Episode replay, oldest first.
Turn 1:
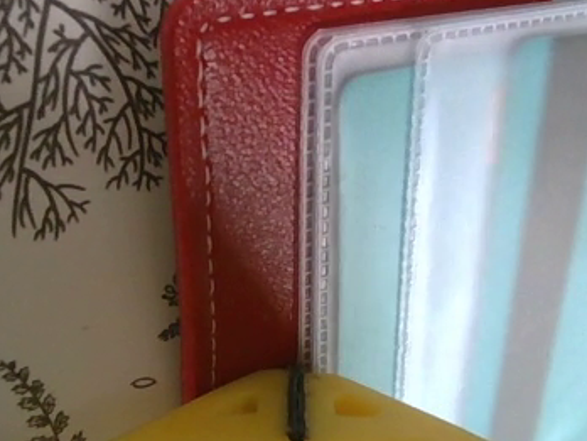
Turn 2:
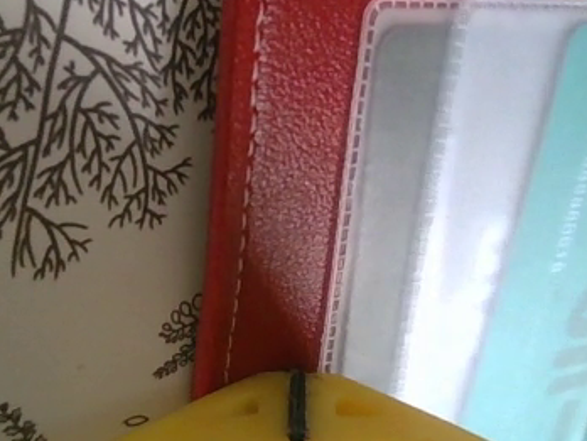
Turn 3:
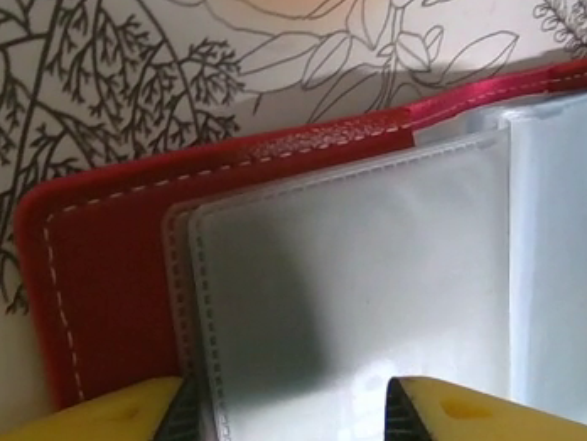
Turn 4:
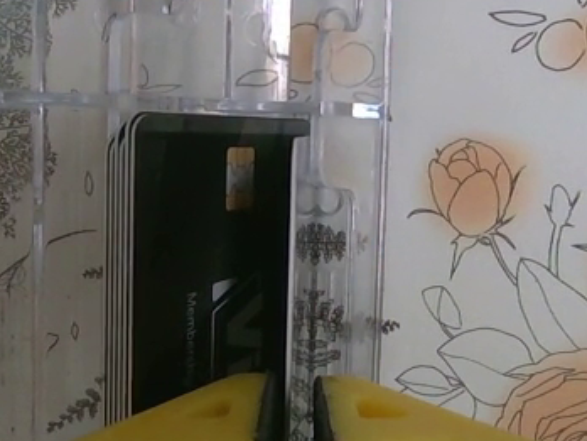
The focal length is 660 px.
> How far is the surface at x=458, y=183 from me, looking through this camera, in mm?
133
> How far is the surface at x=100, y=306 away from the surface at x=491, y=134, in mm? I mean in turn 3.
67
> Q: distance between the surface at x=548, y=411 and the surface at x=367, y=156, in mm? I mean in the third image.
86
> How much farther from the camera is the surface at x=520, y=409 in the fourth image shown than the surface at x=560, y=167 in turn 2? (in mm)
34
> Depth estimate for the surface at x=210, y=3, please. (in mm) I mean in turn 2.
71
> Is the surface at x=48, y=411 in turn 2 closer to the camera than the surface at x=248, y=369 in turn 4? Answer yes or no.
Yes.
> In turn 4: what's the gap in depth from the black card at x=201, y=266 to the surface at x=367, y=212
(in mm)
31
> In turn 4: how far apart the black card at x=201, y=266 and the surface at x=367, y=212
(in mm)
45
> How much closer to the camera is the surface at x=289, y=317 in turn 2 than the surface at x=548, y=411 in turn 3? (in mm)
63
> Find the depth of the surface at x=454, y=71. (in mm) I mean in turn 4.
130
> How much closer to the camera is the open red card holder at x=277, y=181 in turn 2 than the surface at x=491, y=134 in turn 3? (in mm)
32
